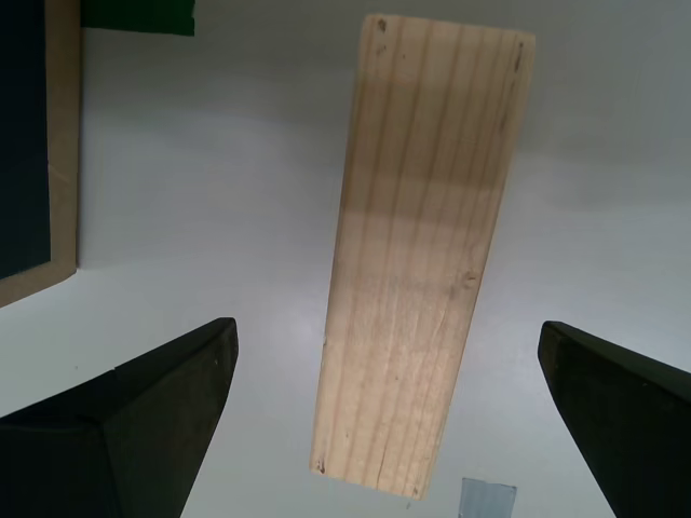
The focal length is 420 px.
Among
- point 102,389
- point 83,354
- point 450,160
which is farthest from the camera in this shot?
point 83,354

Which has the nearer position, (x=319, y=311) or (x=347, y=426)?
(x=347, y=426)

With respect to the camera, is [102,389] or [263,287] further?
[263,287]

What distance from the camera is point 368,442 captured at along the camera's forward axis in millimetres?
121

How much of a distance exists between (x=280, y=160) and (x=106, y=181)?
0.08 metres

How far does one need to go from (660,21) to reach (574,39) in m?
0.02

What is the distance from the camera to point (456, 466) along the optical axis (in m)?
0.19

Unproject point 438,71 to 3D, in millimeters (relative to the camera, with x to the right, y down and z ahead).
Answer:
(19, -40, 90)

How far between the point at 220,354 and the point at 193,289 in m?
0.10

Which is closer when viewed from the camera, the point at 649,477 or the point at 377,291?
the point at 649,477

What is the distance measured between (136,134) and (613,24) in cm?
16.8

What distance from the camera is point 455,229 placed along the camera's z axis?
9.9cm

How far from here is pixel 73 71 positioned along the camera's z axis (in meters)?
0.16

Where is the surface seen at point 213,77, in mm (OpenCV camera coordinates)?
(-50, -66, 152)

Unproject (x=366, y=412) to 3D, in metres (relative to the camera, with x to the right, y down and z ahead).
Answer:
(0.004, 0.043, 0.118)

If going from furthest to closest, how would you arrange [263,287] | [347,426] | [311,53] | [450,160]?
[263,287] > [311,53] > [347,426] > [450,160]

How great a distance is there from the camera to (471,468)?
18.8 centimetres

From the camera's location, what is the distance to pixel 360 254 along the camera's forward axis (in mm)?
104

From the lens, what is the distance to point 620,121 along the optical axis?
0.13 meters

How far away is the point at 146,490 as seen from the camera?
0.07 metres

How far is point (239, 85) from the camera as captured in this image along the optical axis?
151 millimetres

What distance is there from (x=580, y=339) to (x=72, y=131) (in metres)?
0.19

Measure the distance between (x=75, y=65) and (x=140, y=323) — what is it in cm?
11.0
